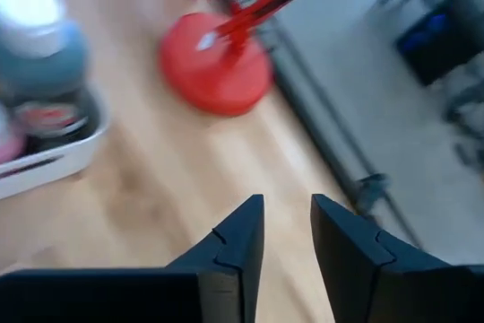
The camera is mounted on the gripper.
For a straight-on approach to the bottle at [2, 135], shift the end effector 17.1 cm to the left and 0.7 cm up.
